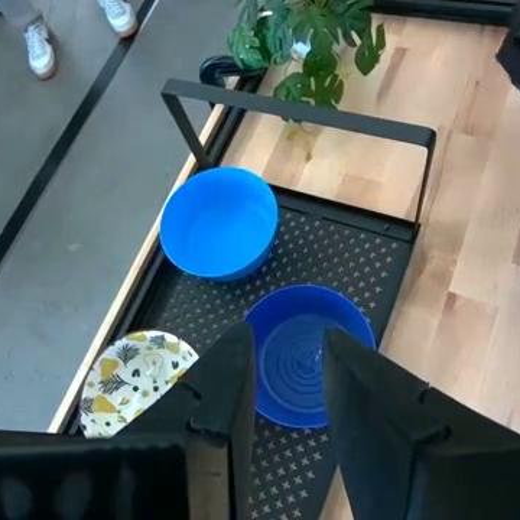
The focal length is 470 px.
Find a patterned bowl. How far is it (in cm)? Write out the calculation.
Location: (132, 379)
Endpoints: (80, 420), (175, 336)
Span in the image = √((175 − 80)² + (420 − 336)²) = 127 px
Physical span ≈ 10.8 cm
Distance = focal length × physical span ÷ span in the image = 470 × 10.8 ÷ 127 = 40.0 cm
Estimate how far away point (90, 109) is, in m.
1.836
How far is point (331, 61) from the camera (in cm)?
48.3
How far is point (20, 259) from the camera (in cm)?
163.2
